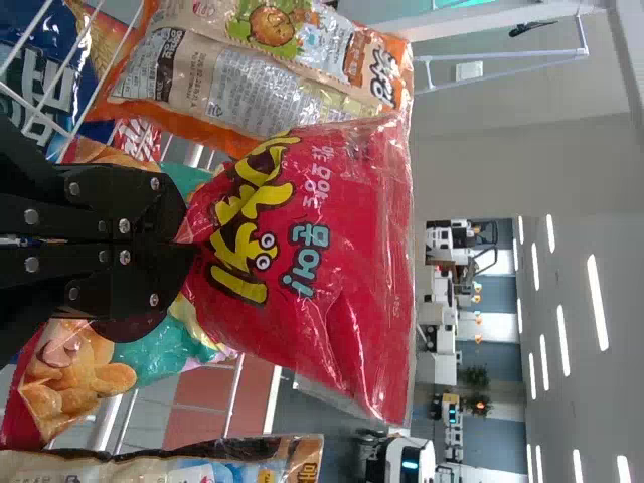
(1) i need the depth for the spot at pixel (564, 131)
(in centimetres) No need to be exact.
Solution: 158 centimetres.
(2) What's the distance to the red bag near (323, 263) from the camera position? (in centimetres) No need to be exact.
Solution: The depth is 13 centimetres.
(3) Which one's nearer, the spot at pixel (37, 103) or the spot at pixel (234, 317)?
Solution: Should be the spot at pixel (234, 317).
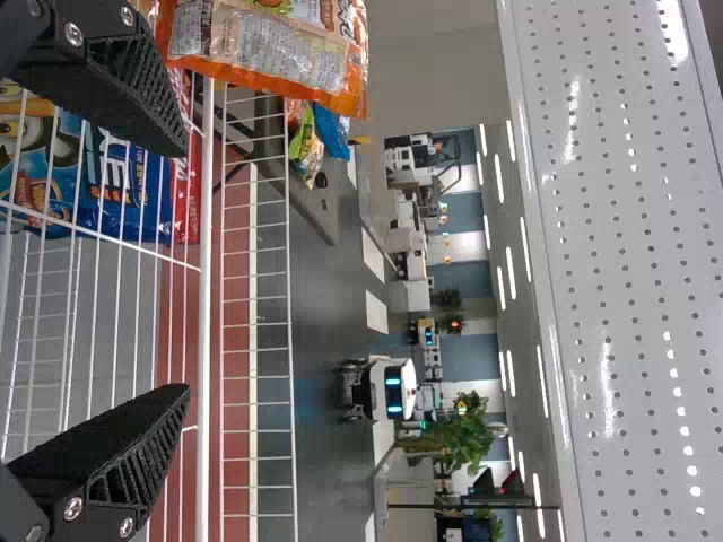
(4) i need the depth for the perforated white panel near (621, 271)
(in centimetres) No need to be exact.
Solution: 39 centimetres.
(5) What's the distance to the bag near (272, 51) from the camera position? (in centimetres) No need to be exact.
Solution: The depth is 44 centimetres.
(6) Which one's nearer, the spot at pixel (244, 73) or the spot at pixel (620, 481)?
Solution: Should be the spot at pixel (620, 481).
